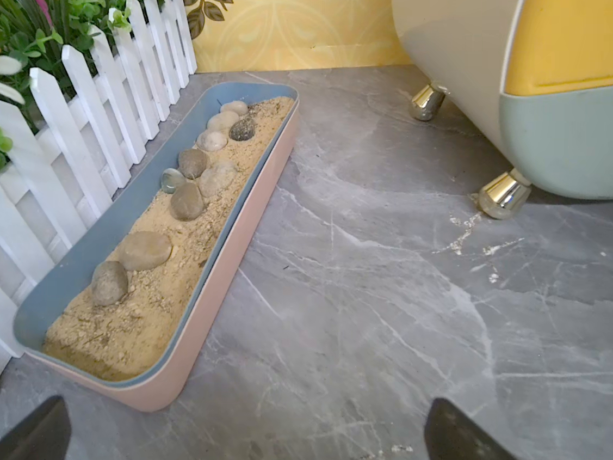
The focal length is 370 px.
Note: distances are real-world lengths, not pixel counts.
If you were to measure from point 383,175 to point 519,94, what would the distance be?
0.125m

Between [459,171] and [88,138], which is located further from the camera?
[459,171]

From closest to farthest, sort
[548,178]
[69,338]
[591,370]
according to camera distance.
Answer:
[69,338], [591,370], [548,178]

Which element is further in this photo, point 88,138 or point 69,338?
point 88,138

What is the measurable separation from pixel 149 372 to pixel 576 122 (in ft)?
0.773

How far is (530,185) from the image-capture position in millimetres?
258

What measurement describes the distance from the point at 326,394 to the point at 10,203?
0.662ft

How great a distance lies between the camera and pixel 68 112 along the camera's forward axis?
226 millimetres

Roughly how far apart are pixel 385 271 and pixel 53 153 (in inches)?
9.15

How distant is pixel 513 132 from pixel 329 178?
0.435 ft

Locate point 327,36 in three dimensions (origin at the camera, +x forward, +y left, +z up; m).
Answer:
(0.455, -0.023, 0.227)

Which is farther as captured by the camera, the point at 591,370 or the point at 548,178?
the point at 548,178

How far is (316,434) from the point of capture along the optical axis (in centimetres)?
18.4

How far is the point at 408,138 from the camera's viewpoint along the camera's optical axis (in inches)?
13.60

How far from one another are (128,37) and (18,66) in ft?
0.631

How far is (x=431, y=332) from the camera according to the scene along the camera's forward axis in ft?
0.723

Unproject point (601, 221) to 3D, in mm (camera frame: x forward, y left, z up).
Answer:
(275, -186, 6)

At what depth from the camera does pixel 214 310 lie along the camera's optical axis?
0.696 feet

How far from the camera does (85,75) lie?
9.49 inches

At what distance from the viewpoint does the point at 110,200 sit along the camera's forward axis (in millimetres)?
283

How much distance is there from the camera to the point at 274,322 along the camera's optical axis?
0.222 meters

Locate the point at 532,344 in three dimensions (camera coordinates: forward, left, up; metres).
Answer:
(0.217, -0.114, -0.055)

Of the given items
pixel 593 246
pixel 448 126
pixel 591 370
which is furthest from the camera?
pixel 448 126
